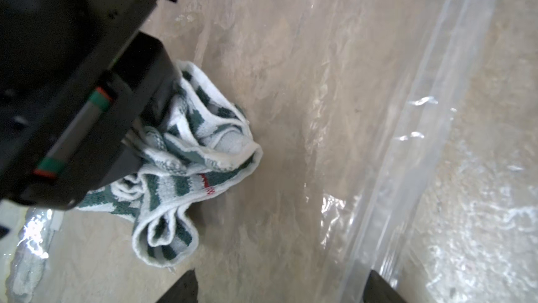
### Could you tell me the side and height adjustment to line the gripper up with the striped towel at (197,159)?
In the wrist camera view, aligning the jaws with the striped towel takes a move of 0.046 m left and 0.039 m up.

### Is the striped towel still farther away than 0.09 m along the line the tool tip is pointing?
No.

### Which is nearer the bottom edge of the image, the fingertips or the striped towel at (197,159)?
The fingertips are nearer the bottom of the image than the striped towel at (197,159).

